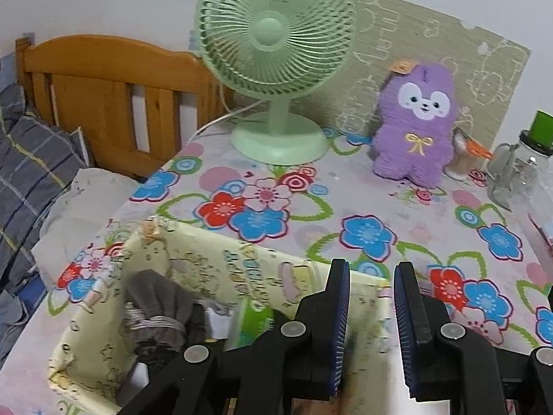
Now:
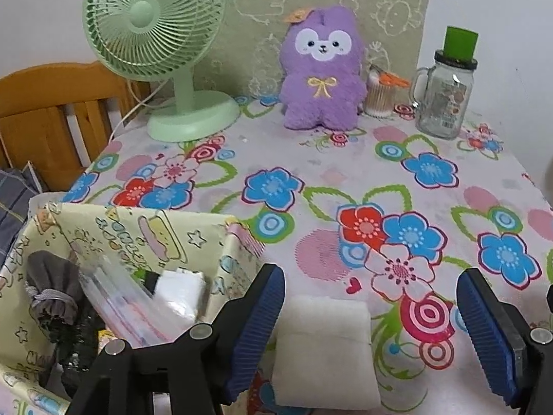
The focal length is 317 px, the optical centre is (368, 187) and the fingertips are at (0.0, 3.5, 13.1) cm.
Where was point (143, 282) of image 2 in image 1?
[272, 322]
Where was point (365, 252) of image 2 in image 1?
[451, 312]
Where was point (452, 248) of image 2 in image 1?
[516, 317]
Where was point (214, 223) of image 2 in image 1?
[366, 283]
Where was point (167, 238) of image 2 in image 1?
[308, 285]
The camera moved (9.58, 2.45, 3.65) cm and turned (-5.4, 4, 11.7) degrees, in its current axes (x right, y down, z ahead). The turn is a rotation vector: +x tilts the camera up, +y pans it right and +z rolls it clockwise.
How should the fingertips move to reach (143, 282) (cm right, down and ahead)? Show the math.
Same point in image 1: (272, 322)
Lens distortion: too large to triangulate
Depth ≈ 18.2 cm
Right of the camera ≈ -16.5 cm
Down from the camera ≈ 7.0 cm
From the fingertips = (right, down, depth) - fingertips = (-16.5, 7.0, 18.2) - (0.0, 3.5, 13.1) = (-16.5, 3.5, 5.1) cm
Between the fingers? no
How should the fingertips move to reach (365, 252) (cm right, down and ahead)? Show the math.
Same point in image 1: (451, 312)
Lens distortion: too large to triangulate
Depth ≈ 30.7 cm
Right of the camera = (x - centre x) * depth / focal length = (365 - 368) * 30.7 / 317 = -0.3 cm
Down from the camera = (y - centre y) * depth / focal length = (252 - 187) * 30.7 / 317 = 6.3 cm
From the fingertips = (right, down, depth) - fingertips = (-0.3, 6.3, 30.7) - (0.0, 3.5, 13.1) = (-0.3, 2.8, 17.6) cm
Between the fingers? no
